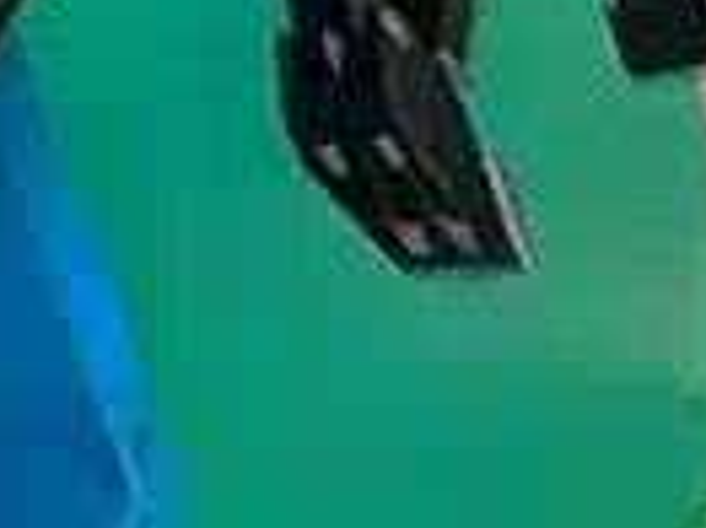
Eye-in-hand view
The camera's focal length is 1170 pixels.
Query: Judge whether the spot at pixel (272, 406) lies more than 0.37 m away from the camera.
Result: yep
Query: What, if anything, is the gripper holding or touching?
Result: Nothing visible
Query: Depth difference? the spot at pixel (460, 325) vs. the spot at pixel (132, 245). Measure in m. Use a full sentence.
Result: In this image, the spot at pixel (460, 325) is behind the spot at pixel (132, 245) by roughly 0.209 m.
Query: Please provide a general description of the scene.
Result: The photo is a blurry, low-resolution view dominated by a plain green background. A dark, angular part with several small light patches extends down from the top, and part of another dark object appears in the upper right corner. A bright blue object with a slanting edge occupies the left side.
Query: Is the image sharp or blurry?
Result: The image is blurry and visibly pixelated.
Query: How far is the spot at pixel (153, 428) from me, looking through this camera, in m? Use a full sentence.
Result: Looking through the camera, the spot at pixel (153, 428) is about 0.343 m away.
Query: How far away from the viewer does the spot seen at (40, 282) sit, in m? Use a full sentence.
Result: The camera sees the spot seen at (40, 282) at a depth of 0.313 m.
